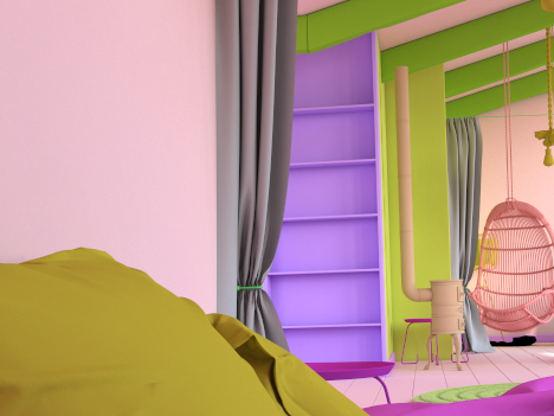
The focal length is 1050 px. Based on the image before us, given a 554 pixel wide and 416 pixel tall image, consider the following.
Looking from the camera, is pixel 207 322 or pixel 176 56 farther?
pixel 176 56

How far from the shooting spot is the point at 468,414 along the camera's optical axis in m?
2.42

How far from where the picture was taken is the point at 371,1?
8396 mm

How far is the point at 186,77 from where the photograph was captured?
4026 millimetres

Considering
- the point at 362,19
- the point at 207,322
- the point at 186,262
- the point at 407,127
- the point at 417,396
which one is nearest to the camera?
the point at 207,322

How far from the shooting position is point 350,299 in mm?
9262

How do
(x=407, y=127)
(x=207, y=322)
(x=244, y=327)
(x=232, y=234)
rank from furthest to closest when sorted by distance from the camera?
(x=407, y=127)
(x=232, y=234)
(x=244, y=327)
(x=207, y=322)

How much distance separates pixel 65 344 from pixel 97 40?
1665 millimetres

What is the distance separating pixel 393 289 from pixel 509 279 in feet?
11.7

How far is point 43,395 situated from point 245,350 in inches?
30.6

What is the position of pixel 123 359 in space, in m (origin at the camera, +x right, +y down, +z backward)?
(-0.21, 0.21, -1.44)

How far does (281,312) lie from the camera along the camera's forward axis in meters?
9.34

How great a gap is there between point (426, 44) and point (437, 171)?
1.48m

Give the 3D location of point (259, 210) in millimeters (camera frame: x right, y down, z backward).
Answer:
(-74, 12, -4542)

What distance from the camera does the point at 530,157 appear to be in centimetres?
1429

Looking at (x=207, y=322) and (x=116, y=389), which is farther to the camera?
(x=207, y=322)

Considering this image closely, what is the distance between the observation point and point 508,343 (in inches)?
538

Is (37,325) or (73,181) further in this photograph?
(73,181)

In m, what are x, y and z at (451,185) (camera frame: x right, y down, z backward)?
(2.06, -0.26, -12.52)

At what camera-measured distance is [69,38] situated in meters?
2.68

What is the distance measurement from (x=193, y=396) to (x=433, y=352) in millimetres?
9807

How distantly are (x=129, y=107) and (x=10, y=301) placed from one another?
6.14ft

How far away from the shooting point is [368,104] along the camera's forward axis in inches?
360
